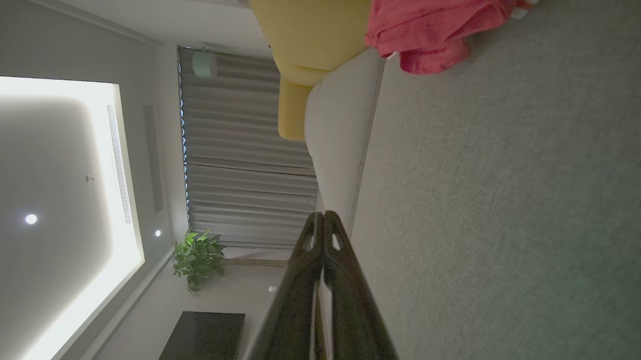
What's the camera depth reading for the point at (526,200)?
About 0.12 metres from the camera.
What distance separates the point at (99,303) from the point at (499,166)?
roughly 3.38 metres
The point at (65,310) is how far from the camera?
I'd estimate 2.02 metres.
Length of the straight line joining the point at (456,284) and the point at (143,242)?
3.92 metres or so.
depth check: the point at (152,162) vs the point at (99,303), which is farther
The point at (152,162) is the farther one.
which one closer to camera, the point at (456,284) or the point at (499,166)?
That would be the point at (499,166).
